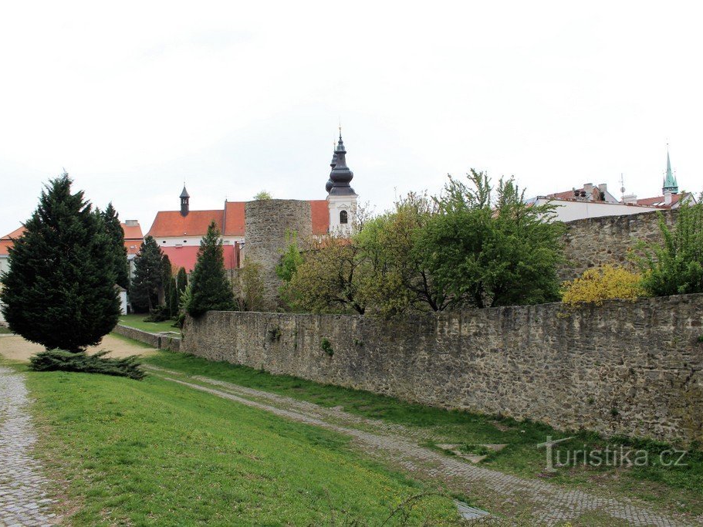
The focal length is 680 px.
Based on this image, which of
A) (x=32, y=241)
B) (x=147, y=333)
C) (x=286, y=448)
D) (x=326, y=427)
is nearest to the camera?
(x=286, y=448)

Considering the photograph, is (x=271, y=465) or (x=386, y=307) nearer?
(x=271, y=465)

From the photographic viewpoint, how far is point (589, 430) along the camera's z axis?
514 inches

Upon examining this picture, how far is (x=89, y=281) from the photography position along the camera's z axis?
2314 centimetres

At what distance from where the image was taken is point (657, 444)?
11.5 metres

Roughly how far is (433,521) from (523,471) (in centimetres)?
358

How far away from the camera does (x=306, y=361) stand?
2407 centimetres

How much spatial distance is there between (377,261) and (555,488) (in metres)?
11.0

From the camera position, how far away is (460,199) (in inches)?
699

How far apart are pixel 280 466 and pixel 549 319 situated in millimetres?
6883

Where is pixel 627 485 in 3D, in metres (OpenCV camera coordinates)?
(4.36, 3.50, 10.61)

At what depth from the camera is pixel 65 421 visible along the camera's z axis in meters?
11.0

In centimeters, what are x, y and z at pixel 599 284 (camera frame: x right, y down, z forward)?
(492, 41, 1332)

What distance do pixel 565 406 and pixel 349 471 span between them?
4974 mm

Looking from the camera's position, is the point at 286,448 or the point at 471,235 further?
the point at 471,235

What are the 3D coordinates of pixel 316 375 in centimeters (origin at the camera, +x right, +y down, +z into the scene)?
(-122, 386, 2340)

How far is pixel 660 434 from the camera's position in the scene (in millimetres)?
11567

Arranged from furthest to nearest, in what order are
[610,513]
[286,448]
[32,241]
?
1. [32,241]
2. [286,448]
3. [610,513]

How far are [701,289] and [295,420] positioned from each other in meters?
9.78

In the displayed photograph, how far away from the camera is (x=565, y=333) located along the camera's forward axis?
1370 centimetres

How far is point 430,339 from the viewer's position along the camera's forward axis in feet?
59.2

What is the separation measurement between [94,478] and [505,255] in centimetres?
1134

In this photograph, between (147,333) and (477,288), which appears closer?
(477,288)
